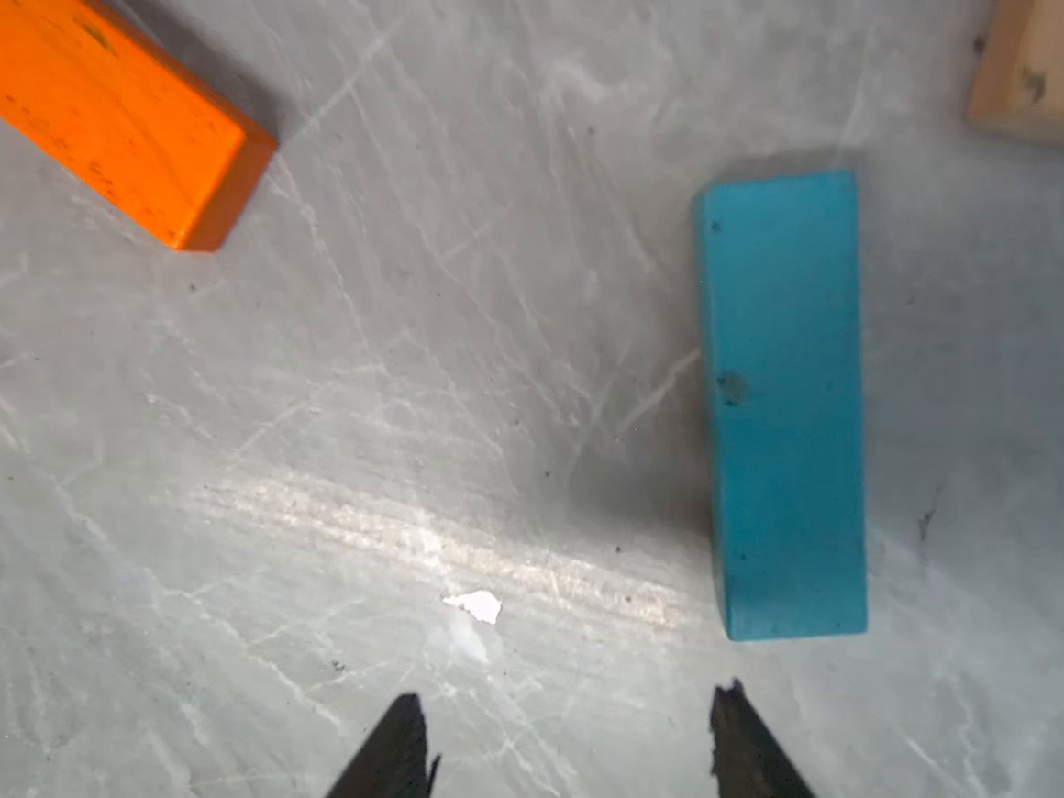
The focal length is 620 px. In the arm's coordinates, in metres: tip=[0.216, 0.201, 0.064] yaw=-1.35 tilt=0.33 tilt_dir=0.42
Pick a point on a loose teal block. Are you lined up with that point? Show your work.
Loose teal block: pixel (783, 402)
Going straight down, the gripper lands at: (592, 571)
Offset right in the image ≈ 0.038 m
Offset up in the image ≈ 0.042 m
Image right, in the arm's axes = (cos(yaw), sin(yaw)) = (cos(-1.35), sin(-1.35)) = (0.219, -0.976)
Image up, in the arm's axes = (-sin(yaw), cos(yaw)) = (0.976, 0.219)
Move = offset right × image right + offset up × image up = 0.038 × (0.219, -0.976) + 0.042 × (0.976, 0.219) = (0.049, -0.028) m
New position = tip + move = (0.216, 0.201) + (0.049, -0.028) = (0.265, 0.173) m
Distance to move = √(0.049² + (-0.028)²) = 0.056 m
Lined up (within 0.02 m)? 0.056 ≥ 0.02, so no
